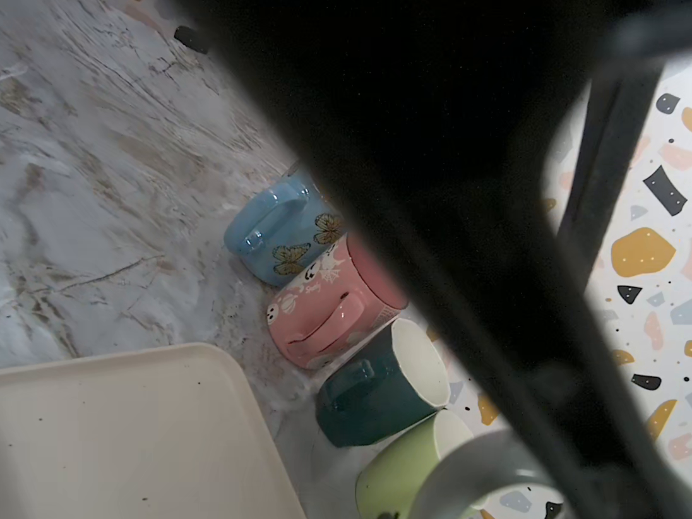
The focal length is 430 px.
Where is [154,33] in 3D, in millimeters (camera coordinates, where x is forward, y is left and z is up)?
(593, 230, 260)

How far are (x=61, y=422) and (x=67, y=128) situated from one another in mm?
240

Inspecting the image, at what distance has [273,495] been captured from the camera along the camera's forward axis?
320 millimetres

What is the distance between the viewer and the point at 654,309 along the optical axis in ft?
1.48

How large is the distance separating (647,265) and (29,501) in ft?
1.87

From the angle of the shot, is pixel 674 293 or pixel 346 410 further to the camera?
pixel 674 293

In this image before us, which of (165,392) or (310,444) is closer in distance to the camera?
(165,392)

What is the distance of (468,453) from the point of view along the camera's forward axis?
7.4 centimetres

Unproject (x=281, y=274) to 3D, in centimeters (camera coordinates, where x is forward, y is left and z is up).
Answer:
(45.1, 6.2, -1.7)

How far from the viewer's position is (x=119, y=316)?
327 millimetres

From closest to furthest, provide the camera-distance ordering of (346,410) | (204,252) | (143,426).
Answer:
(143,426), (346,410), (204,252)

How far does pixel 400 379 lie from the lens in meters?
0.34

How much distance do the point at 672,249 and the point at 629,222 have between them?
0.181ft

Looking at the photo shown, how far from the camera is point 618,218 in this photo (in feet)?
1.56

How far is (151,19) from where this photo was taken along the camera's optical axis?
665mm

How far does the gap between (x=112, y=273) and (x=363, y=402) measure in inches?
8.37

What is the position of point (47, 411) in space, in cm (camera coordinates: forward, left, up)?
(25.9, 16.2, -8.0)

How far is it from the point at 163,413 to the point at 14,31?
0.34 m

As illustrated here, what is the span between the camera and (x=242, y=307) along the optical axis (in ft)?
1.38

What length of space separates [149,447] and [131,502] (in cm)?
3.2

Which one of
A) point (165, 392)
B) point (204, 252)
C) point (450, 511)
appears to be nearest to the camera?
point (450, 511)

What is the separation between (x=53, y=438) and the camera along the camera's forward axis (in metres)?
0.25

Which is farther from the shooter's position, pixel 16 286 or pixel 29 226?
pixel 29 226
